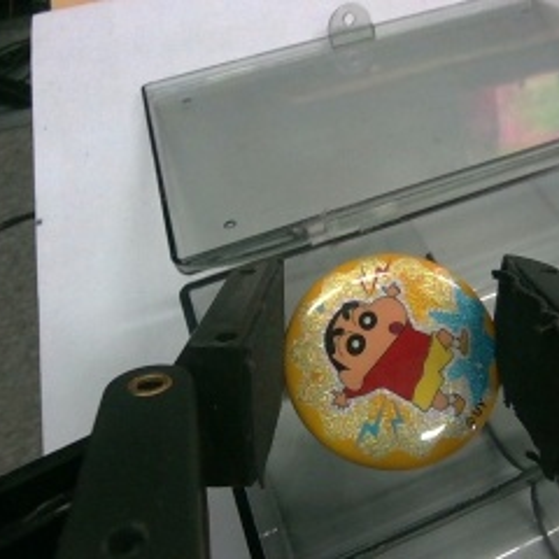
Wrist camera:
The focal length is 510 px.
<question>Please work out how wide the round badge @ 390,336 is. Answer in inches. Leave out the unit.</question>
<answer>1.4</answer>
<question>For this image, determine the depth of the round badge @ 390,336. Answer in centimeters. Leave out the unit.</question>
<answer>8.9</answer>
